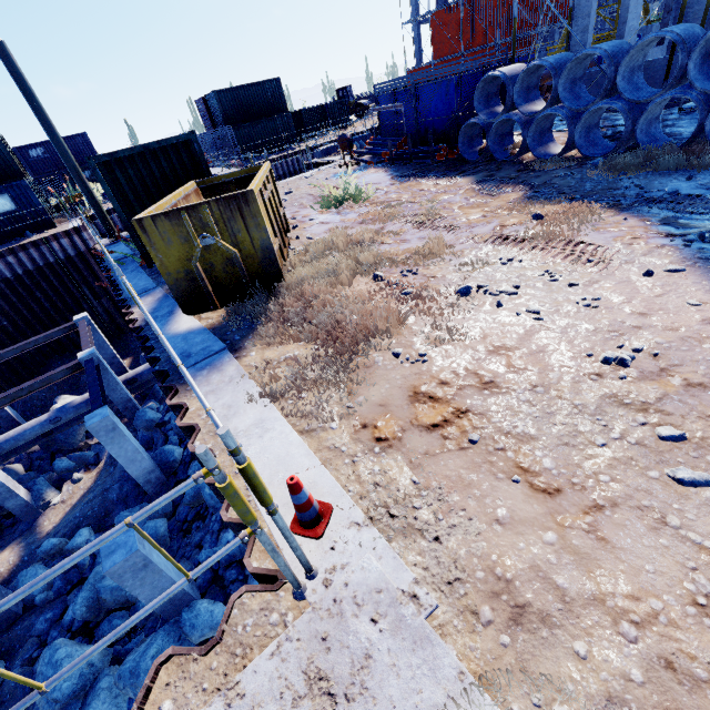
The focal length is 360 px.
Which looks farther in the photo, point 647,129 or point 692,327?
point 647,129

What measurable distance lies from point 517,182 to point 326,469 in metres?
9.01

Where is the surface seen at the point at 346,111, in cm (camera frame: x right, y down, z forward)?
(-83, -2444, 3562)

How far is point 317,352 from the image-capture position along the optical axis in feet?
14.7

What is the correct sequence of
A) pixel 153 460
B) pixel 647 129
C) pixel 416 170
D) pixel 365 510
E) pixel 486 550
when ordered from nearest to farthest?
1. pixel 486 550
2. pixel 365 510
3. pixel 647 129
4. pixel 153 460
5. pixel 416 170

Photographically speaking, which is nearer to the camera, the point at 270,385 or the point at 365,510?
the point at 365,510

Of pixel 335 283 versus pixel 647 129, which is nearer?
pixel 335 283

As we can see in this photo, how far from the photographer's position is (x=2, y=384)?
19.8 m

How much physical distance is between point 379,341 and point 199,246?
11.0 feet

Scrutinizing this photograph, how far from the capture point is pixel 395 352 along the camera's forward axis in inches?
154

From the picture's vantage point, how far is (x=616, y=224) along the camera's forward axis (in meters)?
5.76

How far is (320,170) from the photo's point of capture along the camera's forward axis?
17219 mm

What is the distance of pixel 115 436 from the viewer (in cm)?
1028

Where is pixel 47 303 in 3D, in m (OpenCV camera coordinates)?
(-17.07, -2.86, 19.69)

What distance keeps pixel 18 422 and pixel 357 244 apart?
1963 centimetres

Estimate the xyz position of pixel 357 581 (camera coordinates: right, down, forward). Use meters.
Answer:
(0.02, 1.43, 2.23)

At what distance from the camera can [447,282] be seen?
5281 millimetres

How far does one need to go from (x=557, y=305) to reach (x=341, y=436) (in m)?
3.02

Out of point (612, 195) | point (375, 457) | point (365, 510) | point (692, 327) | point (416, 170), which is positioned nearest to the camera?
point (365, 510)

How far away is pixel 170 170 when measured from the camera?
28.4 ft

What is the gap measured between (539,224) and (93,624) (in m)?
14.1

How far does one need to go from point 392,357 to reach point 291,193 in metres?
11.4

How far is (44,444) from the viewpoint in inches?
648
